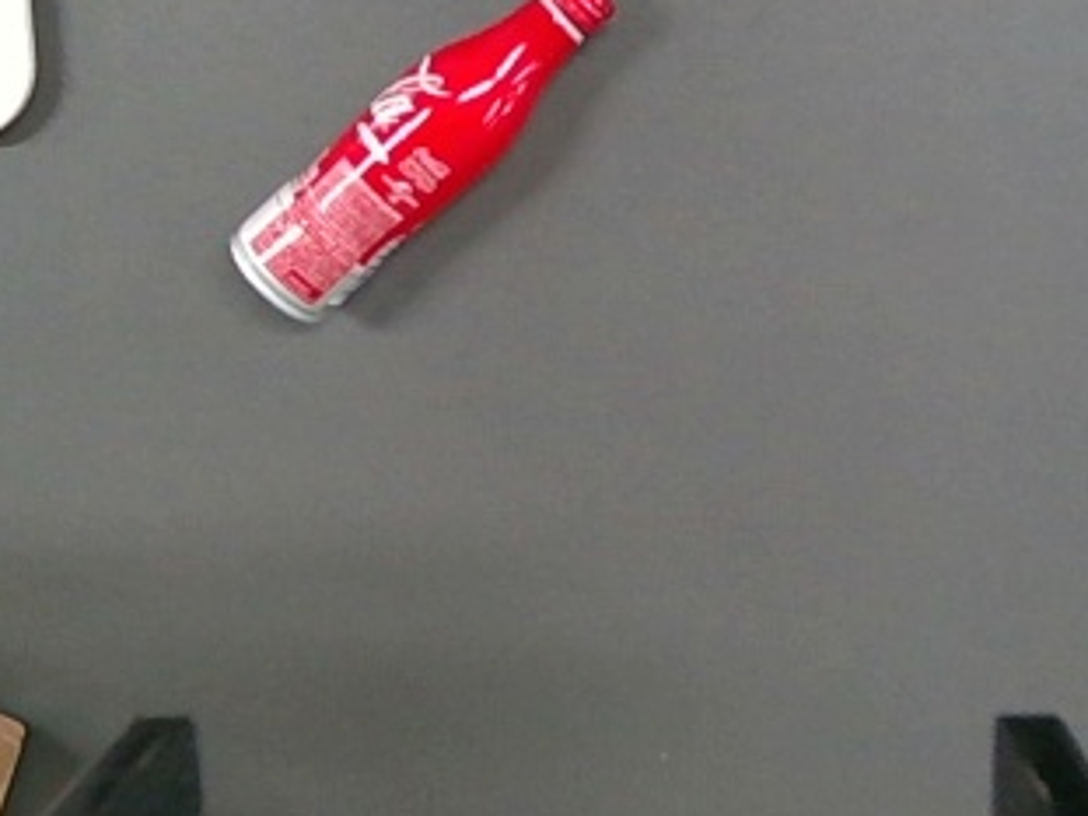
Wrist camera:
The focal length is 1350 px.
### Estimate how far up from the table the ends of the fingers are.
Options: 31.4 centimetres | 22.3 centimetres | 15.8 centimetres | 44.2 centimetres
44.2 centimetres

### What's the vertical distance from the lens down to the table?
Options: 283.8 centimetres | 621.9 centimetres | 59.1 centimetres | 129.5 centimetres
59.1 centimetres

